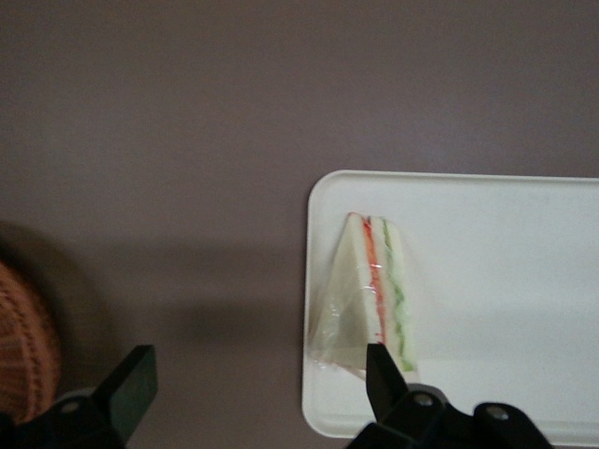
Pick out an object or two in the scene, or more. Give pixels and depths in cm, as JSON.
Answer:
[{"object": "tray", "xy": [505, 243], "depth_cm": 35.1}, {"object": "sandwich", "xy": [370, 291], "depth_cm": 30.6}]

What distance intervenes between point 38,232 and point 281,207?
243mm

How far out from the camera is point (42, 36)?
13.57 inches

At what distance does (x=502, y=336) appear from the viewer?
1.173 feet

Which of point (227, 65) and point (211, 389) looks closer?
point (227, 65)

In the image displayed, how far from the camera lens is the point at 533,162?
34.7cm

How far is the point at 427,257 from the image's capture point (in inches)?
13.89

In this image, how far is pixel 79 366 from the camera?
0.369 m

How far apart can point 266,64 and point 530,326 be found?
14.30 inches

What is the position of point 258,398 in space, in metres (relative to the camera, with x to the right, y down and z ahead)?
(-0.044, 0.174, 0.371)

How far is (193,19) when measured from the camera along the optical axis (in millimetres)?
341

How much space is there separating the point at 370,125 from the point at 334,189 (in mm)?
70

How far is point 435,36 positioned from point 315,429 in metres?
0.402

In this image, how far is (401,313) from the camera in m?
0.302

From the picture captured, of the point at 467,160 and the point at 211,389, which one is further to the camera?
the point at 211,389

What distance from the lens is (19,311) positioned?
12.06 inches

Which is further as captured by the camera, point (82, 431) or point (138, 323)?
point (138, 323)

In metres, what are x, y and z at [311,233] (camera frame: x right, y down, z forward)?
(0.009, 0.004, 0.353)
